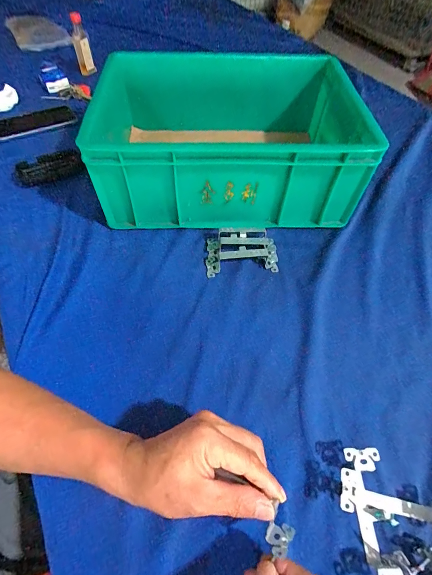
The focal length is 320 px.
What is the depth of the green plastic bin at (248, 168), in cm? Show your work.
Edge pixels: (75, 141), (388, 141)
Physical size ~ 53.1 cm
Size in the image = 388 - 75 = 313 px
Distance = focal length * physical size / size in the image = 320 * 53.1 / 313 = 54.3 cm
